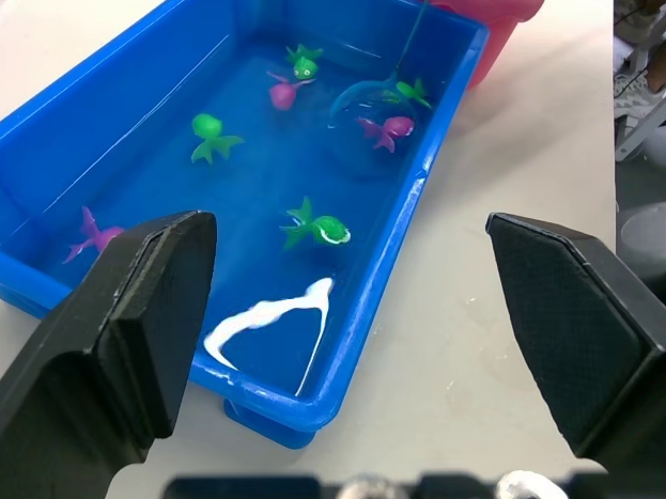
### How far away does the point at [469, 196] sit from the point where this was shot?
302 millimetres.

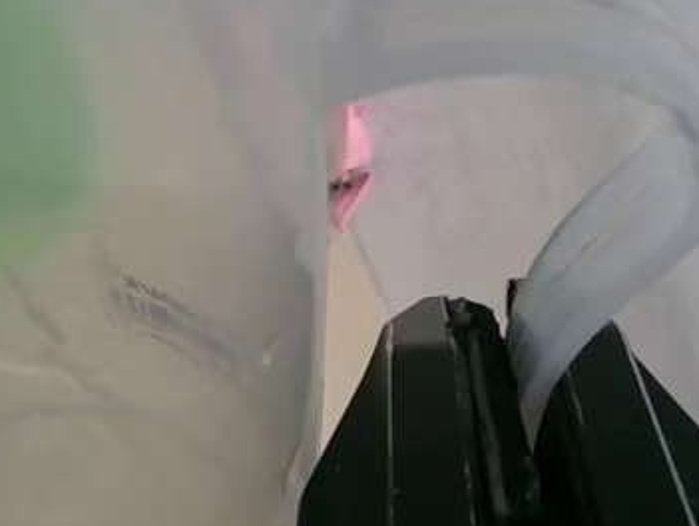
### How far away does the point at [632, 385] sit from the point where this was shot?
65 millimetres.

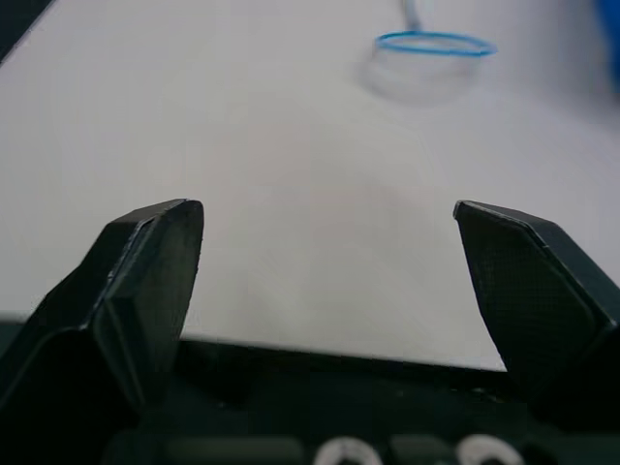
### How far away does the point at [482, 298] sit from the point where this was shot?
83 millimetres.

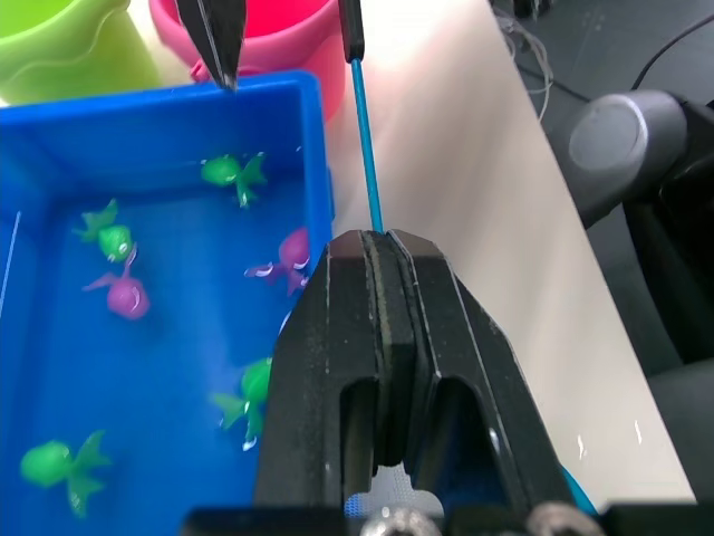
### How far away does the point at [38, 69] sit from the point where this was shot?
251 millimetres.

